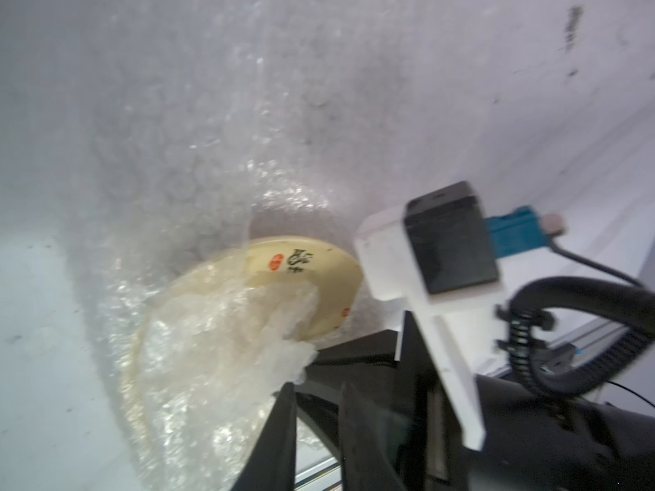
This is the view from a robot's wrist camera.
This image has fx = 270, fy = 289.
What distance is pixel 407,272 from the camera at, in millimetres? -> That's 88 mm.
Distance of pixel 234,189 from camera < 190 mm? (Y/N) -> Y
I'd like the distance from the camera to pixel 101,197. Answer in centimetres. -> Around 11.7 cm.
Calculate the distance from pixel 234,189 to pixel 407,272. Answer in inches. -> Somewhere around 3.7 in.
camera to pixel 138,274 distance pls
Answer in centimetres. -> It's 13.2 cm away.
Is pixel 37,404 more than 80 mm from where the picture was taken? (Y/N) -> Y
